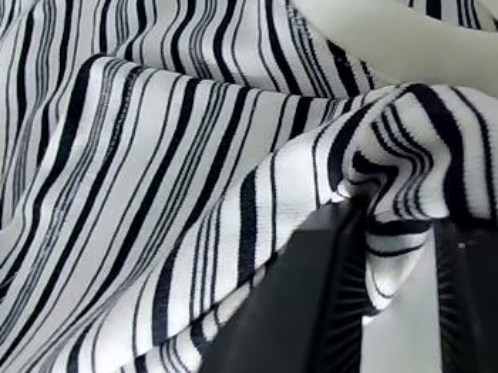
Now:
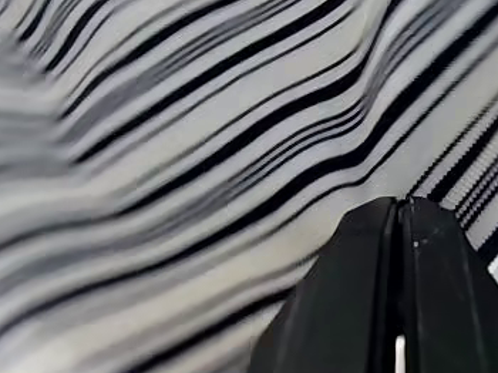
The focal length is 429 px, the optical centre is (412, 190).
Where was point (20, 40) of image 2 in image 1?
out of view
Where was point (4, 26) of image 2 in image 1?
out of view
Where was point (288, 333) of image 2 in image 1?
on the gripper
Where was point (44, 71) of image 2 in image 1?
out of view
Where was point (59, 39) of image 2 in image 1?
out of view
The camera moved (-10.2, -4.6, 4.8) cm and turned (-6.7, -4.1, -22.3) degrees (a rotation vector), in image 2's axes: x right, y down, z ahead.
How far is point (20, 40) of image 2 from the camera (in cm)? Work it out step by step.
Match in image 1: out of view, so can't triangulate
Depth by eye ≈ 14.1 cm
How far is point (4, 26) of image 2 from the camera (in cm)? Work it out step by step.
Match in image 1: out of view, so can't triangulate
Depth by eye ≈ 14.6 cm
